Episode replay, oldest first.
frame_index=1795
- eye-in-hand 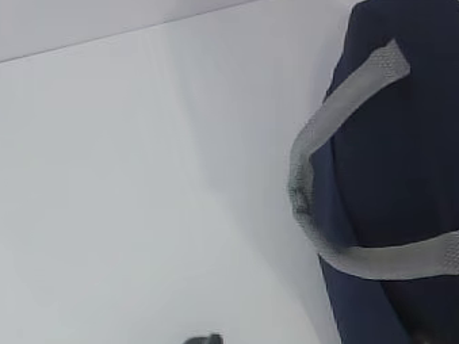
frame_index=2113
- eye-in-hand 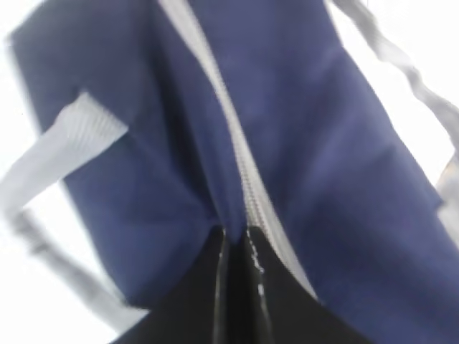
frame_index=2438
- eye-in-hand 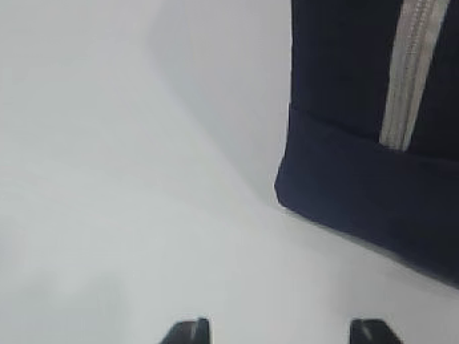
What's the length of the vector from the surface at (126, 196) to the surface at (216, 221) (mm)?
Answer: 58 mm
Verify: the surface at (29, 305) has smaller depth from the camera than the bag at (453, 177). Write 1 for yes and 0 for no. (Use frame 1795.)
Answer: 0
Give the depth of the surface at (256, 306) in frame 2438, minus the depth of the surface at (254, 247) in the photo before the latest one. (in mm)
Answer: 245 mm
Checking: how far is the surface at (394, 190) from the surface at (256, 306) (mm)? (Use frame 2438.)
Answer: 101 mm
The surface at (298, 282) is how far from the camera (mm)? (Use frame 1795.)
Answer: 483 mm
